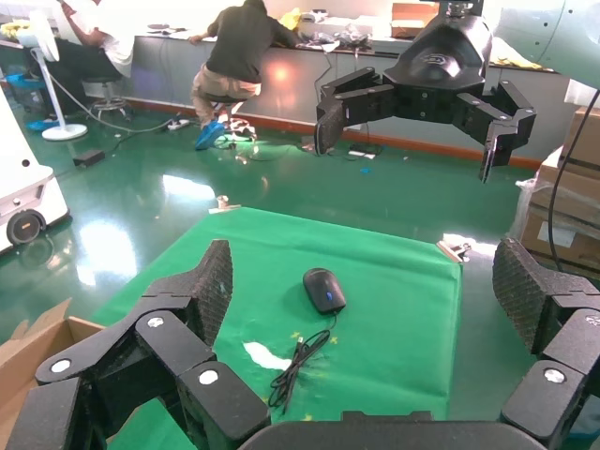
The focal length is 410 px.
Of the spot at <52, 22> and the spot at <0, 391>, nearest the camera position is the spot at <0, 391>.
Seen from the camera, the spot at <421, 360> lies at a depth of 2.0ft.
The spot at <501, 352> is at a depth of 5.4ft.
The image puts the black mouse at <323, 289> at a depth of 2.3ft.
